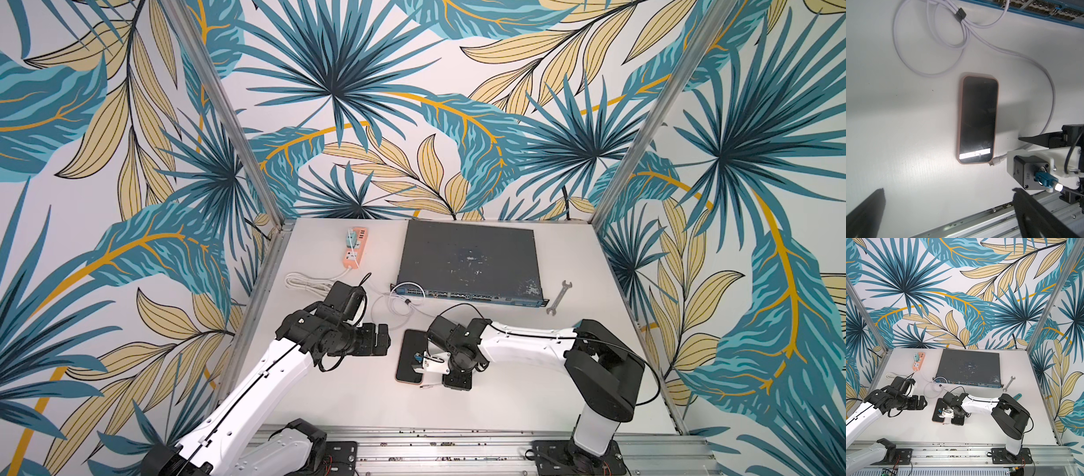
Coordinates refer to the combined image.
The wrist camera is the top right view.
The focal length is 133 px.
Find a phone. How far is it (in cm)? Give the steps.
Location: (978, 119)
Opposite edges: (973, 163), (980, 76)
Size in pixels = sqrt((980 - 973)**2 + (163 - 76)**2) = 87 px
Actual size ~ 15.0 cm
Depth = focal length * actual size / size in pixels = 133 * 15.0 / 87 = 22.9 cm
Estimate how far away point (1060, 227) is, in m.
0.061
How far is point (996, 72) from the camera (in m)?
0.256
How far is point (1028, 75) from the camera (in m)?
0.277
